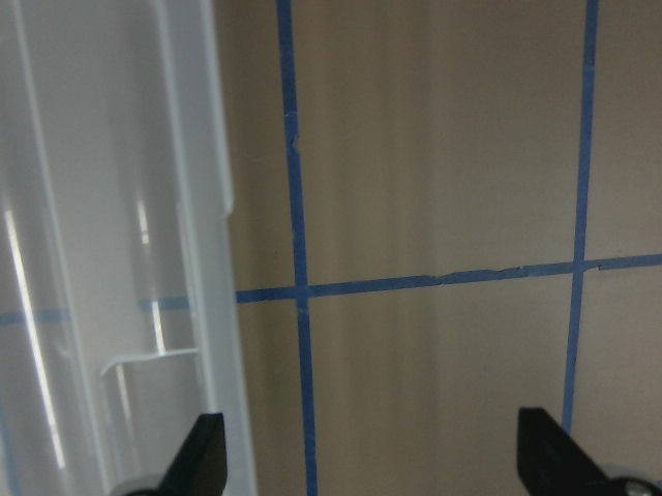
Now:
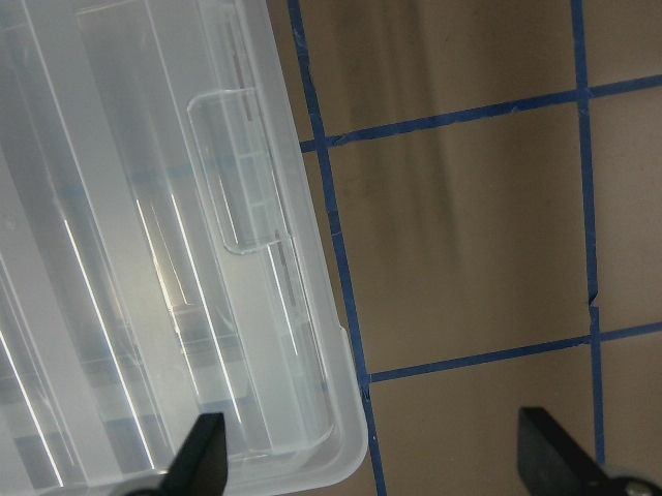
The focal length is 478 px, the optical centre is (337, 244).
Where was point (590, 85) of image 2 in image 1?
[310, 282]
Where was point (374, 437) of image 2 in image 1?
out of view
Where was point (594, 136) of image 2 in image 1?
[314, 336]
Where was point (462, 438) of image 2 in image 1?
out of view
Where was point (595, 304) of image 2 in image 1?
out of view
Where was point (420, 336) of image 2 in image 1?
out of view
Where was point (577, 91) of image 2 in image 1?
[295, 288]
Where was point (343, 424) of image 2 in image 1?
out of view
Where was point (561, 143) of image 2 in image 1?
[276, 340]
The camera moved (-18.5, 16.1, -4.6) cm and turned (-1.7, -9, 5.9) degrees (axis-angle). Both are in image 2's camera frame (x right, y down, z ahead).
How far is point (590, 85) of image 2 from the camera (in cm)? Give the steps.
Same point in image 1: (310, 282)
Lens distortion: small
With the camera's turn undone = (310, 282) rotated by (1.7, 9, -5.9) degrees = (388, 267)
Shift in x = 388 − 590 = -202 px
Pixels from centre = 388 − 337 = 51 px
Depth = (focal length × move right − pixels from centre × move ahead) / shift = (478 × (-18.5) − 51 × (-4.6)) / (-202) = (-8843 − (-234.6)) / (-202) = -8608.4 / (-202) = 42.6 cm
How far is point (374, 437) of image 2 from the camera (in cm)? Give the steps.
Same point in image 1: out of view, so can't triangulate
Depth by eye ≈ 50.6 cm
